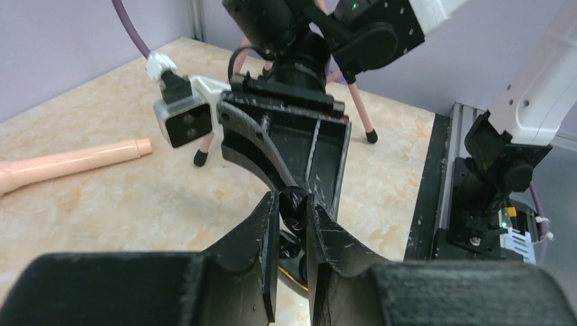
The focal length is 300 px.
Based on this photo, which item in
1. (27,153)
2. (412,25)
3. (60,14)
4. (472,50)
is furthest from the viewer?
(472,50)

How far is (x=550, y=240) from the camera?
436 millimetres

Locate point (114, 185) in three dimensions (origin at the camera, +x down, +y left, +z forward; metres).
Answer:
(0.034, 0.262, 0.450)

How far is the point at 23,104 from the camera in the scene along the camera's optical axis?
560 mm

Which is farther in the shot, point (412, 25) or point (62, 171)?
point (62, 171)

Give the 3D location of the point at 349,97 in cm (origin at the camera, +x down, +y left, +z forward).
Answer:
(-15.1, -14.0, 68.8)

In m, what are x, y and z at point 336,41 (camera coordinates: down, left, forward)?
(-0.106, -0.042, 0.260)

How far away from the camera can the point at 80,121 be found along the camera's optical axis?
1.813 ft

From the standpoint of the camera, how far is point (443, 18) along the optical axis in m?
0.249

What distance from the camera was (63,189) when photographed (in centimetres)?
43.9

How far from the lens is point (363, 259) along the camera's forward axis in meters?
0.072

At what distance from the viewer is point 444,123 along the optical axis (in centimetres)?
66.0

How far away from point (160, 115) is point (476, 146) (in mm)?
396

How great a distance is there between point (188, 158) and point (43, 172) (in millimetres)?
201

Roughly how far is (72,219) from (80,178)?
7.6 cm

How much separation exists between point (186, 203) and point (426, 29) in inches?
14.53

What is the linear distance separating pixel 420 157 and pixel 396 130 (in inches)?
3.25

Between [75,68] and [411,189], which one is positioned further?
[75,68]

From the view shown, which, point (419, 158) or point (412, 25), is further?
point (419, 158)

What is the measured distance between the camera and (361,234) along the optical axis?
0.424 metres

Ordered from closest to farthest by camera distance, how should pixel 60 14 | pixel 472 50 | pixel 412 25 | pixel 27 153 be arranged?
pixel 412 25, pixel 27 153, pixel 60 14, pixel 472 50

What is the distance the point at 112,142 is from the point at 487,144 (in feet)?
1.902

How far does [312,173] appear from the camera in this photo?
0.675ft
